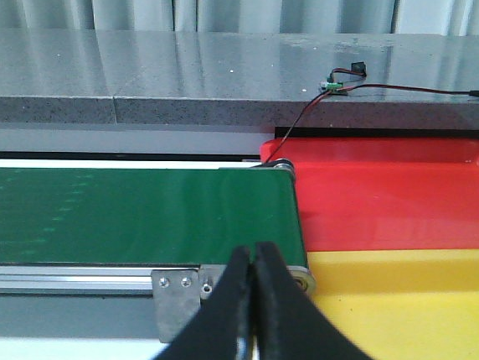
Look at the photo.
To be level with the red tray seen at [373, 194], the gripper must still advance 373 mm.
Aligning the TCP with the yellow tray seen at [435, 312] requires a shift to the right.
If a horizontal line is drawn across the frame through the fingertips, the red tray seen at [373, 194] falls above it.
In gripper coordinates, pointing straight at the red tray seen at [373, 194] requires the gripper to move down.
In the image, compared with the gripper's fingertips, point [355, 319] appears lower.
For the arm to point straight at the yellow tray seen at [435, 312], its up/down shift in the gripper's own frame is 162 mm down.
